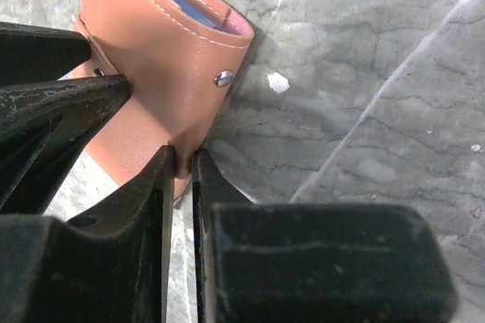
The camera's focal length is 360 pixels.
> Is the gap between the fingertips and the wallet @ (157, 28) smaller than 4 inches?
Yes.
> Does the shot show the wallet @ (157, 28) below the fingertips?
No.
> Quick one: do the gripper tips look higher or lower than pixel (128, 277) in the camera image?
Higher.
